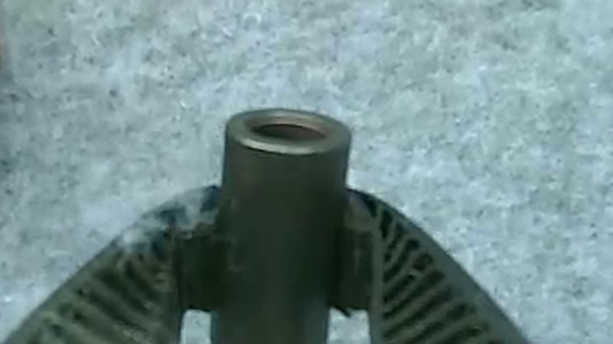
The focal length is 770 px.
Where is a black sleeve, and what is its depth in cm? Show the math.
Location: (284, 157)
Edges: (217, 232), (341, 250)
Size in pixels = sqrt((341 - 217)**2 + (250 - 232)**2) = 125 px
Real size ~ 1.9 cm
Distance = focal length * real size / size in pixels = 770 * 1.9 / 125 = 11.7 cm
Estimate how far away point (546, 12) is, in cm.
16.7
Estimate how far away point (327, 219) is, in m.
0.11
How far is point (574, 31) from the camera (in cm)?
16.6
